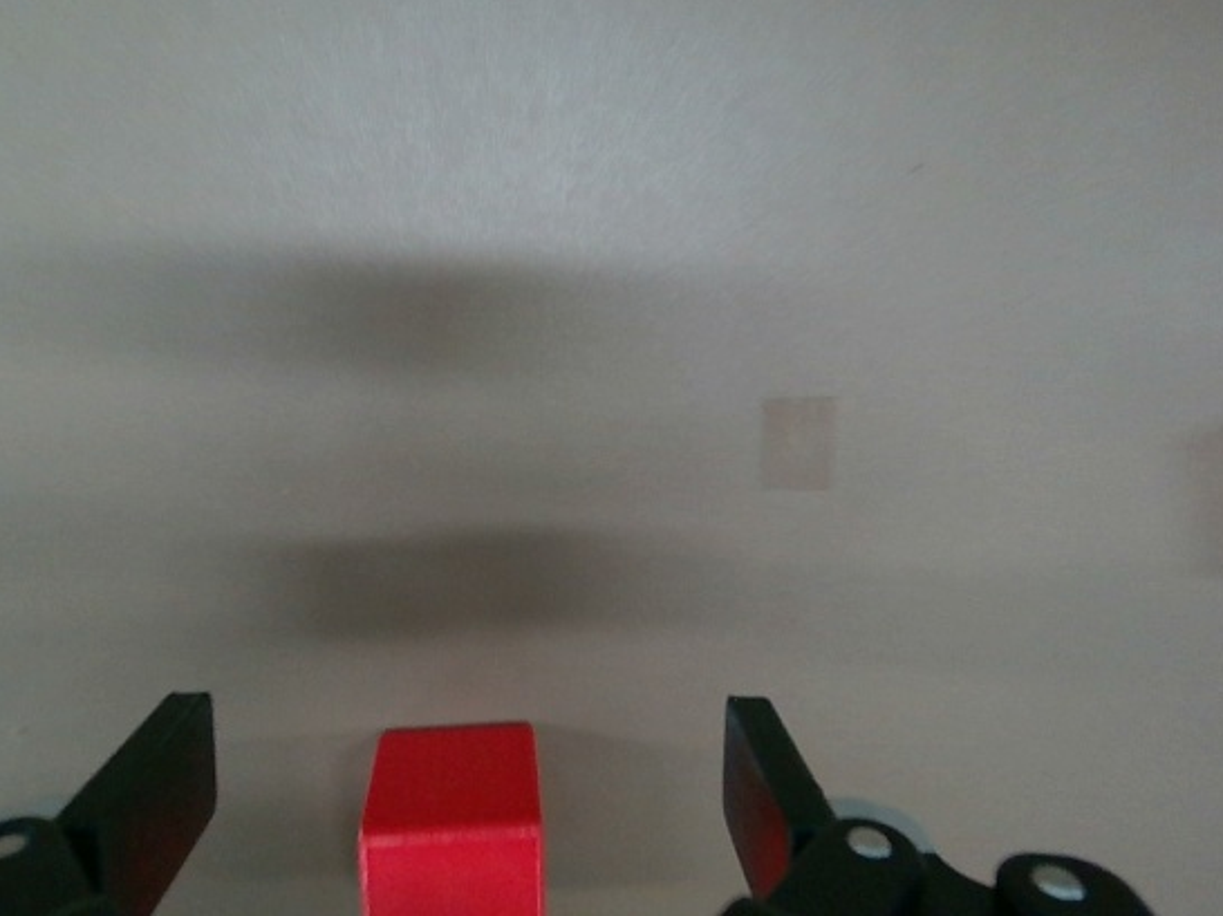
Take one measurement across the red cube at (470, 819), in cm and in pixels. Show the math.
True span ≈ 5.0 cm
Endpoints: (361, 819), (543, 819)
Apparent span = 543 - 361 = 182 px
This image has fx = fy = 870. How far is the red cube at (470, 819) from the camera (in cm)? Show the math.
Distance from the camera = focal length · true span / apparent span = 870 · 5.0 / 182 = 23.9 cm
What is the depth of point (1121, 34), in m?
0.249
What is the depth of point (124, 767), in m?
0.123
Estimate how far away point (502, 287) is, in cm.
25.2
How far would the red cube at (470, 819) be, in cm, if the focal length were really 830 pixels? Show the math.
Distance from the camera = focal length · true span / apparent span = 830 · 5.0 / 182 = 22.8 cm
